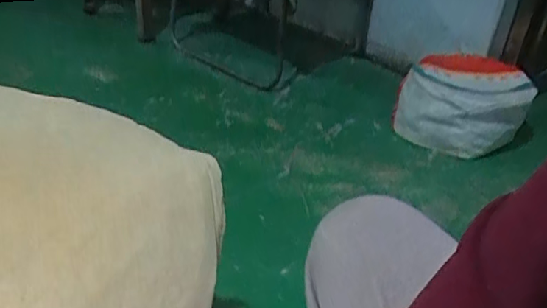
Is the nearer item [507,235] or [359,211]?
[507,235]

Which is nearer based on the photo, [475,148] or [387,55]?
[475,148]

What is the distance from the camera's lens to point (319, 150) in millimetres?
1424

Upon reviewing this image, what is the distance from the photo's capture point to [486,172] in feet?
4.550

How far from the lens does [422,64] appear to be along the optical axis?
4.956 ft

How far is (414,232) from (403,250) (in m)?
0.020

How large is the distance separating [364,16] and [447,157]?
702 mm

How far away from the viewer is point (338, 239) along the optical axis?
0.509 meters

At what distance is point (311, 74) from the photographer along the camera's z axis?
178.9cm

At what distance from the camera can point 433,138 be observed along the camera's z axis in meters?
1.399

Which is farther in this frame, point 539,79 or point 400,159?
point 539,79

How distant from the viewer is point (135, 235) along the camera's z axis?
0.521 meters

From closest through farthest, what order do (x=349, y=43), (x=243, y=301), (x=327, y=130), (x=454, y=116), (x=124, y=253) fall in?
(x=124, y=253) < (x=243, y=301) < (x=454, y=116) < (x=327, y=130) < (x=349, y=43)

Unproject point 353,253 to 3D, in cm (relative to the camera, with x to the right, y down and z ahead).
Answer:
(7.1, 8.8, 49.4)

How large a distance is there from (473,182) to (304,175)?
41.2 cm

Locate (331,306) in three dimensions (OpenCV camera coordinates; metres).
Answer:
(0.052, 0.136, 0.495)

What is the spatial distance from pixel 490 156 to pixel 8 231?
48.31 inches

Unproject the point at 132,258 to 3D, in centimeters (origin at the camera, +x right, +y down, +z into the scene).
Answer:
(-13.0, 9.6, 50.7)

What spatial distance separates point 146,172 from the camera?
0.574 metres

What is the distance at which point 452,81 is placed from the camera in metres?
1.459

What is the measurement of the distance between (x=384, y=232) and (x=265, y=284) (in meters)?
0.559

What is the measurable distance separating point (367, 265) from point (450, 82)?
1080 millimetres

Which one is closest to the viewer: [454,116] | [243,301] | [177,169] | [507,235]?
[507,235]
